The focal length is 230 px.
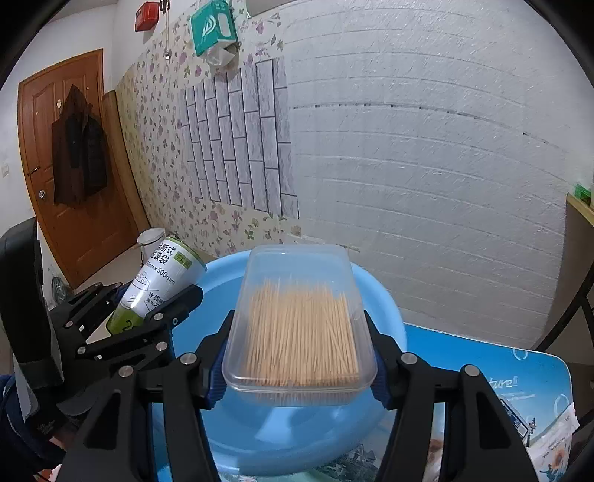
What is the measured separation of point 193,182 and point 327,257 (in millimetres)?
1175

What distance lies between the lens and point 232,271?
0.957 feet

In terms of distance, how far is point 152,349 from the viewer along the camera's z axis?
0.322ft

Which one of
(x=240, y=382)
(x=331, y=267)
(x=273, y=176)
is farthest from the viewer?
(x=273, y=176)

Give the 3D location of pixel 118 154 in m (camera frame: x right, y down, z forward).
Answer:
(-1.515, -0.849, 1.331)

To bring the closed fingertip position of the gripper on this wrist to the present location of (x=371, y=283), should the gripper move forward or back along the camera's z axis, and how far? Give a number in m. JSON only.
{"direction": "forward", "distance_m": 0.096}

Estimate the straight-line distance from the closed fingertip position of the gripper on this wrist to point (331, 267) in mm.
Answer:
34

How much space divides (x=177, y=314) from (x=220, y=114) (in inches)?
35.26

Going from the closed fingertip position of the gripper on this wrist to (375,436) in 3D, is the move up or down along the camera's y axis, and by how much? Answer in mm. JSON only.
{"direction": "down", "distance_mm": 147}

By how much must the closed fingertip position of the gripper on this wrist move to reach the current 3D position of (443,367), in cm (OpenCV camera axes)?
(18.2, 10.5, 8.8)

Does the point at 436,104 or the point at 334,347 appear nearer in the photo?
the point at 334,347

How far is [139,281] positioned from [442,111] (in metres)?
0.67

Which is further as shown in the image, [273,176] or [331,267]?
[273,176]

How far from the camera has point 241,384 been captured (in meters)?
0.08

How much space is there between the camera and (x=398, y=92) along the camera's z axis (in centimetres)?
43.2

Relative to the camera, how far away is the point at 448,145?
439 mm

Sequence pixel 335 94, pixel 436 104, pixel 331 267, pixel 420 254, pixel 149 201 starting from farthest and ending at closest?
1. pixel 149 201
2. pixel 420 254
3. pixel 335 94
4. pixel 436 104
5. pixel 331 267

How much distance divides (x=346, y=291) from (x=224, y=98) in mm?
911

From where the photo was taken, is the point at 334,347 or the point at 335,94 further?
the point at 335,94

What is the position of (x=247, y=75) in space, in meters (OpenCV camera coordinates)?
(-0.178, -0.632, 0.602)

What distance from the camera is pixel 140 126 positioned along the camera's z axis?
1.10 meters

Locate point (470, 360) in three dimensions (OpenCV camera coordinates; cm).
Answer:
(23.0, 14.1, 21.4)

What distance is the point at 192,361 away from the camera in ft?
0.24

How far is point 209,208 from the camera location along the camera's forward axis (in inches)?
44.18

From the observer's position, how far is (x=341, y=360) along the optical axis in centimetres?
8.6

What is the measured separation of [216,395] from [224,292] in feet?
0.75

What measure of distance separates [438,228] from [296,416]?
0.61m
